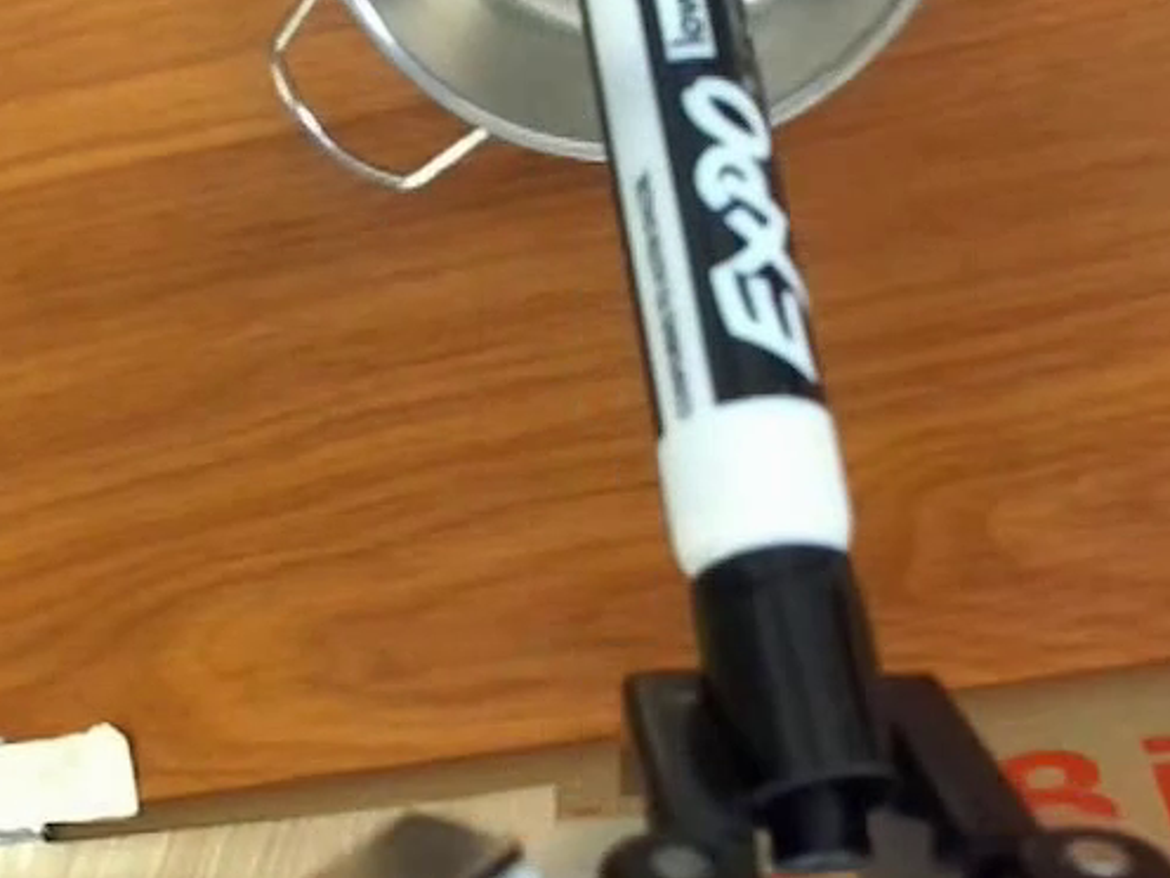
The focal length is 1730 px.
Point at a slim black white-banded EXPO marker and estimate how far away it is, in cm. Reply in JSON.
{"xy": [722, 303], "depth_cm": 17.5}
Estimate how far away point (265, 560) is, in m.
0.40
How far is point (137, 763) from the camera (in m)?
0.43
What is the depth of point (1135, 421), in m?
0.36
